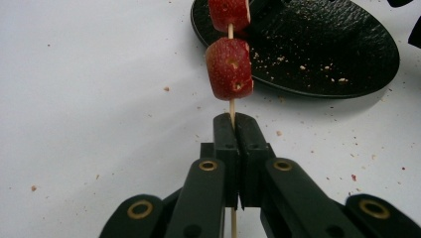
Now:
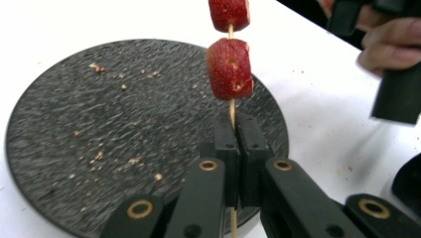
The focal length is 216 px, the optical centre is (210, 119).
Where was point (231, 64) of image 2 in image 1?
moved
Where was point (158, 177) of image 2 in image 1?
[302, 67]
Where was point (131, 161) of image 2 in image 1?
[278, 58]
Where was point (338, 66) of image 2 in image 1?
out of view
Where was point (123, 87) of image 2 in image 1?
hidden
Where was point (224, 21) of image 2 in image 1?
moved
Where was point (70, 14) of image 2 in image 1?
out of view
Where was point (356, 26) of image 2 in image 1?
out of view
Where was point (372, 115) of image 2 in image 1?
out of view
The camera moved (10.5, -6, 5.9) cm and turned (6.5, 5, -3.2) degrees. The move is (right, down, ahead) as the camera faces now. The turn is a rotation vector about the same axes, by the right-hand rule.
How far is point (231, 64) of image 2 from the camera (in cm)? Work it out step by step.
In image 1: it moved, so can't triangulate
Depth by eye: about 9.4 cm
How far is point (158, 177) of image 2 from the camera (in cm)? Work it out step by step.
In image 1: (302, 67)
Lens distortion: small
Corrected for the turn = (302, 67) rotated by (-6.5, -5, 3.2) degrees = (281, 98)
Disparity in x = 281 - 158 = 123 px
Pixels from centre = 281 - 210 = 71 px
Depth = (focal length * move right - pixels from centre * move ahead) / disparity = (216 * 10.5 - 71 * 5.9) / 123 = (2268 - 418.9) / 123 = 1849.1 / 123 = 15.0 cm
